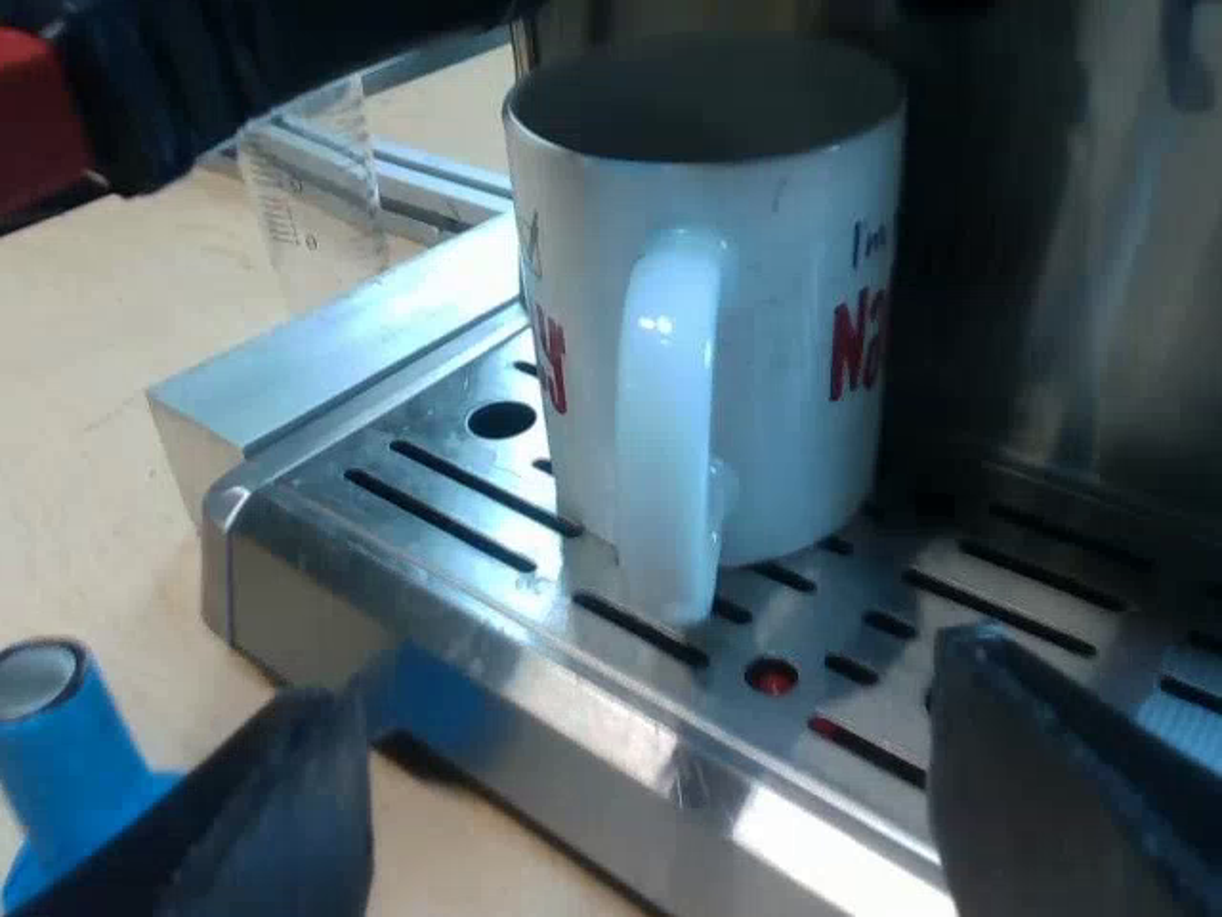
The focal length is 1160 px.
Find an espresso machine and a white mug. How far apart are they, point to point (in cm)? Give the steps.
Espresso machine: at (736, 763), depth ≈ 21.9 cm
White mug: at (707, 180), depth ≈ 20.7 cm
Offset in the image plane ≈ 10.6 cm
Depth offset = 21.9 − 20.7 = 1.2 cm
Straight-line distance = √(offset in the image plane² + depth offset²) = √(10.6² + 1.2²) = 10.7 cm
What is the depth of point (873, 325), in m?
0.244
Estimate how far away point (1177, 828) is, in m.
0.076
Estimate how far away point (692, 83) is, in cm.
23.8
